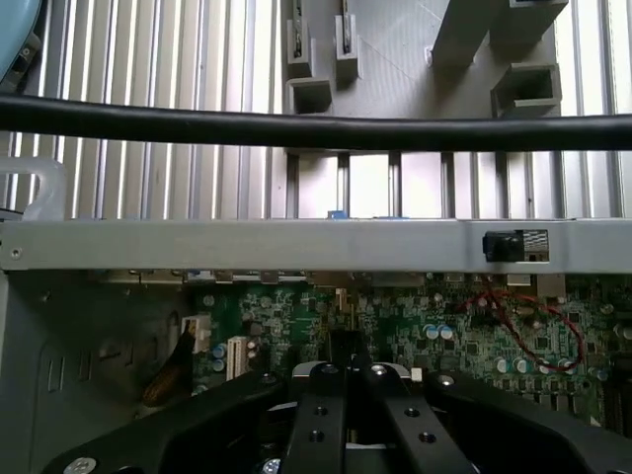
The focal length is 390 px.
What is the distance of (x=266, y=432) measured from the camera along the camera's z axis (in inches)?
4.09

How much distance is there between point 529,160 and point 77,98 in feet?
1.220

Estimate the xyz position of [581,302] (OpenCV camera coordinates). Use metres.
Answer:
(0.177, 0.041, 0.256)

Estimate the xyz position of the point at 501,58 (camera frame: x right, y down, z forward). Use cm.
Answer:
(14.2, -13.9, 29.3)

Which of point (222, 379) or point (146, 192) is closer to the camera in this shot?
point (222, 379)

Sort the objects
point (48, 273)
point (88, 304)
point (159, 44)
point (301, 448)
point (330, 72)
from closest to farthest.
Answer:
point (301, 448) → point (48, 273) → point (88, 304) → point (330, 72) → point (159, 44)

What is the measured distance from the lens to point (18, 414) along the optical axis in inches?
5.59

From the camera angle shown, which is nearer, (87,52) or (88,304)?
(88,304)

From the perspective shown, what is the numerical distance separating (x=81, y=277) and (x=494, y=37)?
0.314 metres

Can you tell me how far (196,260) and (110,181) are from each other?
238mm

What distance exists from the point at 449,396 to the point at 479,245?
1.82 inches

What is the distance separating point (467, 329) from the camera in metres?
0.260

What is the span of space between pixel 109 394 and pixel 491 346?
0.757 ft

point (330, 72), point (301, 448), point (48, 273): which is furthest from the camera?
point (330, 72)

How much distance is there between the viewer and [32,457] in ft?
0.487

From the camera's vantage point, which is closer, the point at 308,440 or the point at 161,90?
the point at 308,440

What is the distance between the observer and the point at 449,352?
0.851 ft

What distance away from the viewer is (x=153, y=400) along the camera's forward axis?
21.0 centimetres

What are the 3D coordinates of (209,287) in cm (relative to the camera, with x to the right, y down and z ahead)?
(-7.6, 3.4, 28.1)

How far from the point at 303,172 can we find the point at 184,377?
0.566ft

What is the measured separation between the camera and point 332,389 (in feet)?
0.340

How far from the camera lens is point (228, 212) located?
0.305 m

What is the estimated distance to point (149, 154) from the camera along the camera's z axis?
1.040 feet
